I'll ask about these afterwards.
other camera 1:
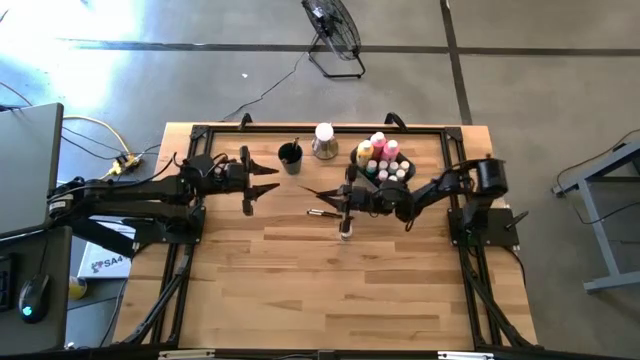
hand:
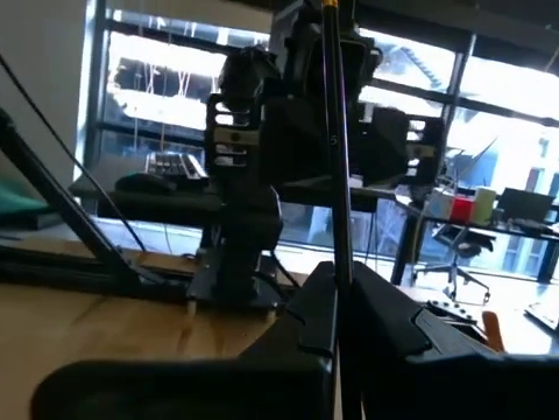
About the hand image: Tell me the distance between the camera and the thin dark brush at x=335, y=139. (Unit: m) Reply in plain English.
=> Measured from the camera, the thin dark brush at x=335, y=139 is 0.10 m away.
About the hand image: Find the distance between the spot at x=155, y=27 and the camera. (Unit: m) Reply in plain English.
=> By my estimate, the spot at x=155, y=27 is 3.23 m from the camera.
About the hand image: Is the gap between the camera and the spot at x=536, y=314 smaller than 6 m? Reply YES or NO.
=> YES.
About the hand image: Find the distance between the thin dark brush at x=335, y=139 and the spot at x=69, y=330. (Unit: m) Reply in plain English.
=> A straight line from the thin dark brush at x=335, y=139 to the spot at x=69, y=330 would be 0.44 m long.
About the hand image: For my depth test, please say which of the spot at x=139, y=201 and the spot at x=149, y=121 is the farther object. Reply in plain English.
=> Between the spot at x=149, y=121 and the spot at x=139, y=201, the one that lies farther from the camera is the spot at x=149, y=121.
